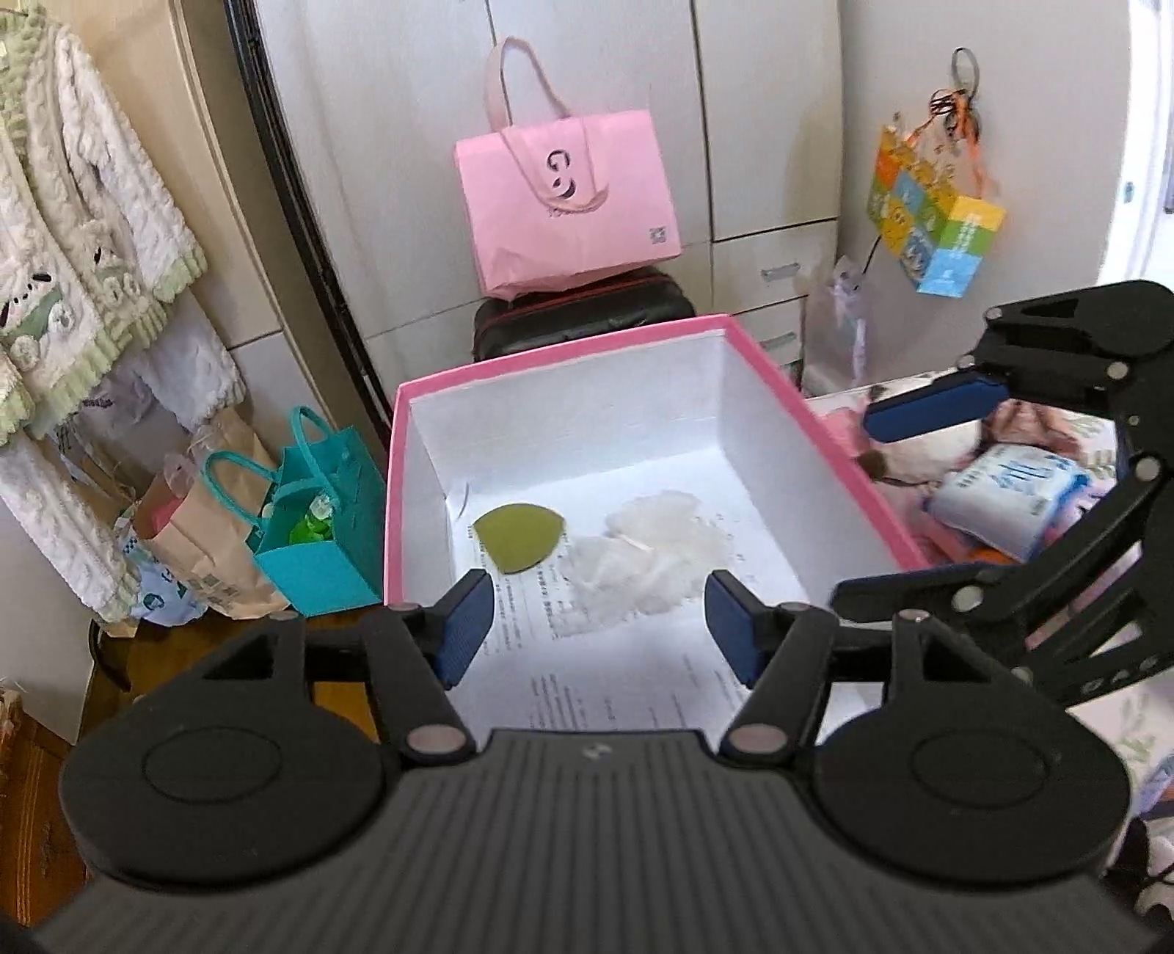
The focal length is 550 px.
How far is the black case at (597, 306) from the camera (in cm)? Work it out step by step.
True size ≈ 33.6 cm
Edges: (474, 332), (681, 289)
Apparent size = √((681 − 474)² + (332 − 289)²) = 211 px
Depth = focal length × true size ÷ apparent size = 550 × 33.6 ÷ 211 = 87.6 cm
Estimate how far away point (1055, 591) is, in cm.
8.8
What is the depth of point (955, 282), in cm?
72.4
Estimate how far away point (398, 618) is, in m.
0.094
